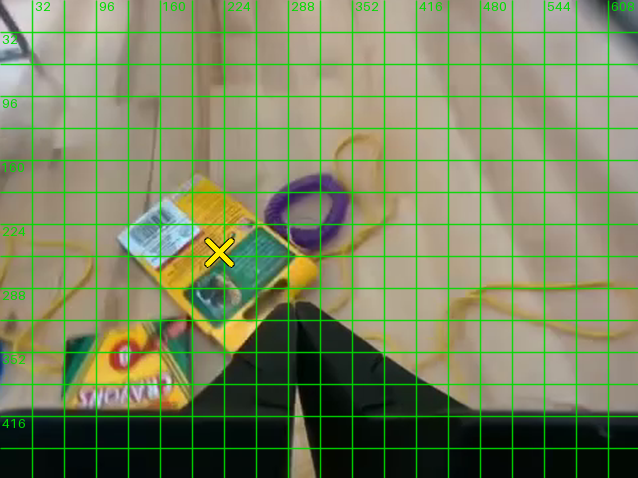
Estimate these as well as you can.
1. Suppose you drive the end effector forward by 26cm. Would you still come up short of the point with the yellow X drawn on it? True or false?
false
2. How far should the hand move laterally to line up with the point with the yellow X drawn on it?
left: 3.2cm
